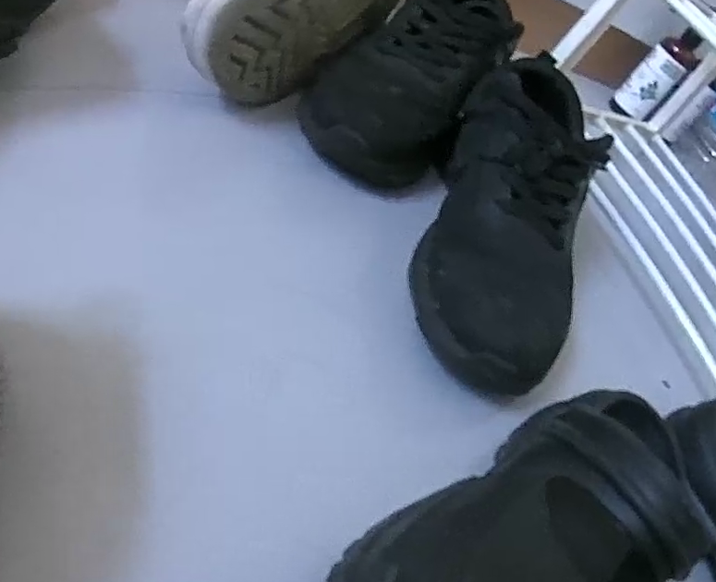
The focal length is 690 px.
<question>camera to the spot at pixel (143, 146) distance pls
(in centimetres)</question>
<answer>40.5 cm or so.</answer>
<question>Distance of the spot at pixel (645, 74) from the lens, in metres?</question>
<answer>Estimated at 0.821 m.</answer>
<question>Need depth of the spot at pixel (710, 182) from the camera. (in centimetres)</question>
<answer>The depth is 88.7 cm.</answer>
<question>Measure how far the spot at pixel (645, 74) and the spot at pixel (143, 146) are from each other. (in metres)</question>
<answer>They're about 0.688 m apart.</answer>
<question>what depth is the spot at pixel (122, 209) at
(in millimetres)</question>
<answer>Close to 365 mm.</answer>
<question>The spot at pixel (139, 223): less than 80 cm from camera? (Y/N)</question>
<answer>Y</answer>
